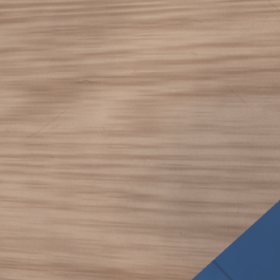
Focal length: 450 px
Prompt: Tell me how far into the scene point (x=63, y=141) sits, measured from the camera. Measure in mm. Roughly is fine.
Response: 232 millimetres.

Prompt: Say the depth of point (x=204, y=131). Measure in mm. Roughly is fine.
Response: 220 millimetres.

Prompt: How much distance separates the camera from point (x=30, y=228), in mm? Roughly is fine.
Response: 232 millimetres.

